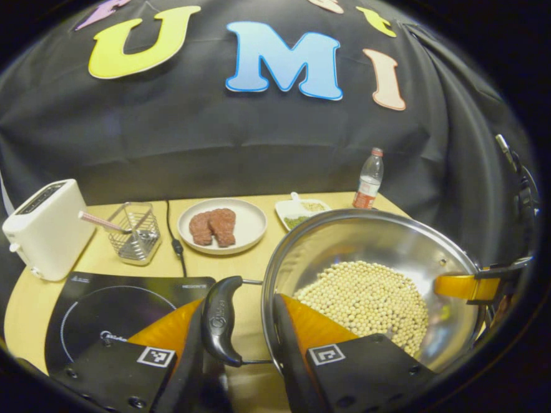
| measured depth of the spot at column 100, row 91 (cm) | 30 |
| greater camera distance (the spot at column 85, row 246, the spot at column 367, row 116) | spot at column 367, row 116 |
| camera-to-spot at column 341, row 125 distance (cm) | 60 |
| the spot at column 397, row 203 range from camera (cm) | 89 |
